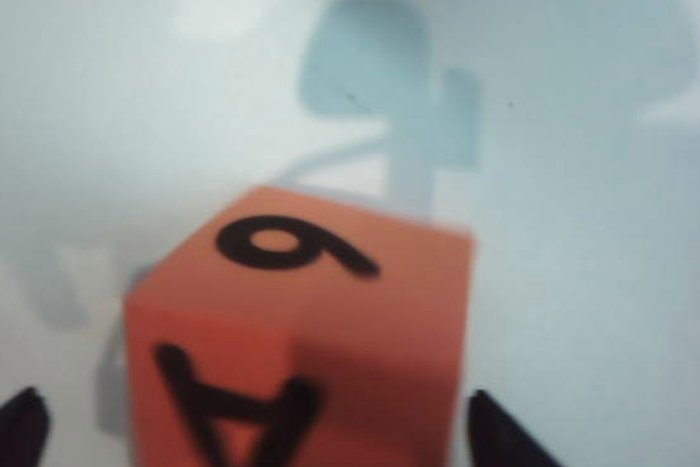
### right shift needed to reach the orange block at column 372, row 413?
Yes

